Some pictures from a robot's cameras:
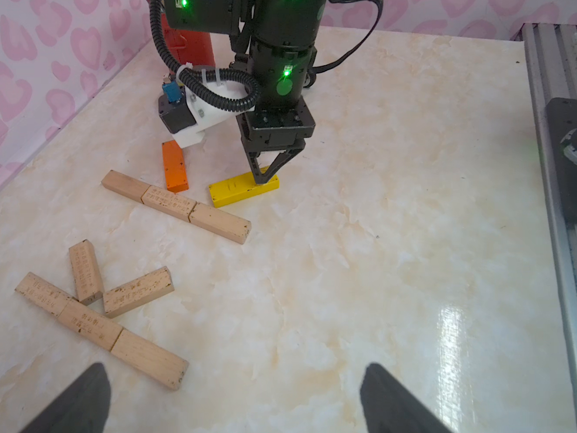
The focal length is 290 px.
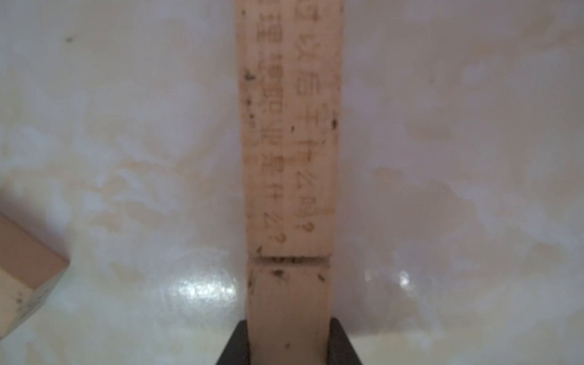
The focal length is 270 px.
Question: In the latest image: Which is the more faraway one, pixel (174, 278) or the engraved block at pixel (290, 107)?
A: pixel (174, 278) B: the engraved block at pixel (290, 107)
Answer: A

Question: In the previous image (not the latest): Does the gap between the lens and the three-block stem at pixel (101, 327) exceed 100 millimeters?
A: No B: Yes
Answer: B

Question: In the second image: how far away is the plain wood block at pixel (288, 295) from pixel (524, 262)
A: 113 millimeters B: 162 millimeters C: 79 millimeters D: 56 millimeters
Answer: C

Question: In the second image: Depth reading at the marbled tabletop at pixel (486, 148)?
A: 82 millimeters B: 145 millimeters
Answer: A

